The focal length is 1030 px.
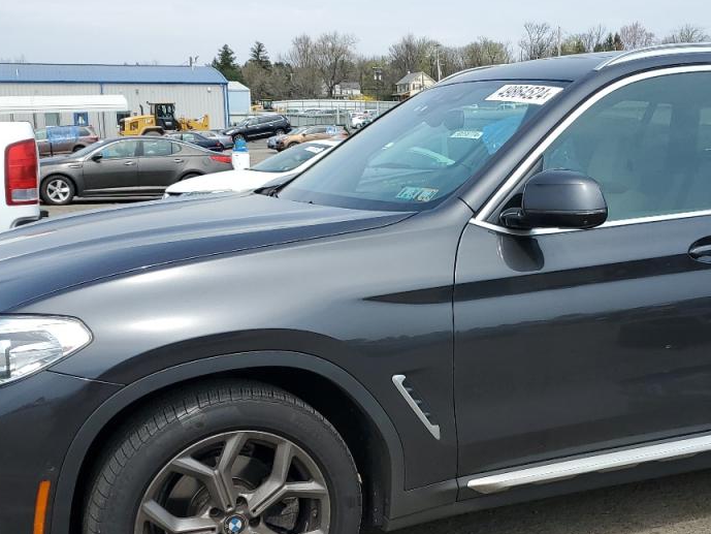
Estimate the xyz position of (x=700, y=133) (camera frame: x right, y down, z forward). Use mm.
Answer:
(1280, -497, 3791)

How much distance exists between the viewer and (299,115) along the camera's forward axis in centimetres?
7623

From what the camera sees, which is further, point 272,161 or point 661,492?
point 272,161

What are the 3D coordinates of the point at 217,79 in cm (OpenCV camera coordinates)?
(-1021, -1397, 8071)

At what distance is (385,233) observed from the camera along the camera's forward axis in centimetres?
333

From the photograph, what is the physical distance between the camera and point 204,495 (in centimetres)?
311

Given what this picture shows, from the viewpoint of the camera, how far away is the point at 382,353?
321 centimetres

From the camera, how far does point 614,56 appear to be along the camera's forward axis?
385cm

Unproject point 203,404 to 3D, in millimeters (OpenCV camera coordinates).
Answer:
(-439, 401, 3049)

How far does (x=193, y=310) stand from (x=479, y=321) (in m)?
0.90

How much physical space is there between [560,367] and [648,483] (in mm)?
1420

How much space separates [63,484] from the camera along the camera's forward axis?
117 inches

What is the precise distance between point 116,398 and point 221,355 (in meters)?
0.31

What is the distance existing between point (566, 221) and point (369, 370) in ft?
2.52

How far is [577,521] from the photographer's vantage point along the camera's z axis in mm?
4096

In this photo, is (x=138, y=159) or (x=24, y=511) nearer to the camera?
(x=24, y=511)

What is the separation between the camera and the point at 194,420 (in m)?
3.02

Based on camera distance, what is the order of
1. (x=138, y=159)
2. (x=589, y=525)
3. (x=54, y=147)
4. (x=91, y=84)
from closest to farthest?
(x=589, y=525) → (x=138, y=159) → (x=54, y=147) → (x=91, y=84)

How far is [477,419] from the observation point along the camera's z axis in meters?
3.33

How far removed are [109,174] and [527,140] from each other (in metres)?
23.6

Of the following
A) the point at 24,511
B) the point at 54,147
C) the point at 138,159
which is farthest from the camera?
the point at 54,147

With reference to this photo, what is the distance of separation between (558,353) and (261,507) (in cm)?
109
